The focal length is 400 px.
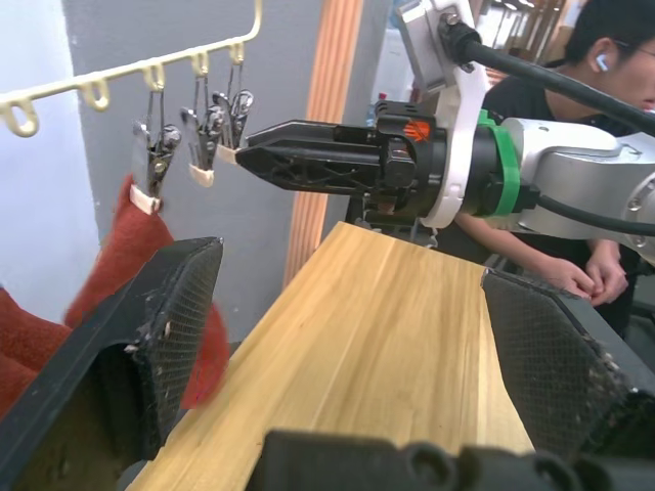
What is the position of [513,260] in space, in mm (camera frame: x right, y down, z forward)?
(422, 41, 893)

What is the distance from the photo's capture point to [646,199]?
19.3 centimetres

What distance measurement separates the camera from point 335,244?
1.842 ft

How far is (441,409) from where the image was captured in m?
0.36

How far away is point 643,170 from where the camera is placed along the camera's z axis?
18.9 cm

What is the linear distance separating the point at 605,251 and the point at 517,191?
757 mm

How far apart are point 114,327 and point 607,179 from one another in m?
0.21

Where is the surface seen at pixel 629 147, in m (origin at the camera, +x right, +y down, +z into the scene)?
(0.152, -0.047, 0.197)

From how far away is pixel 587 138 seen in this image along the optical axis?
0.635 feet

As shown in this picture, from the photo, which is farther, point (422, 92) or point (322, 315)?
point (322, 315)

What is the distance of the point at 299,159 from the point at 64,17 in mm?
795

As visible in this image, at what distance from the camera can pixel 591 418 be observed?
66mm

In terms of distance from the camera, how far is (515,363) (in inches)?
3.53

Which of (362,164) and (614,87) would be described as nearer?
(362,164)

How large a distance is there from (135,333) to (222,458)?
279mm

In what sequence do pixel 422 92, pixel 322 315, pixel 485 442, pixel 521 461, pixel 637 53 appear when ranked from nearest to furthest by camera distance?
pixel 521 461 → pixel 422 92 → pixel 485 442 → pixel 322 315 → pixel 637 53

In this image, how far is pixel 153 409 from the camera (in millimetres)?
66

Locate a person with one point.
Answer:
[561,106]
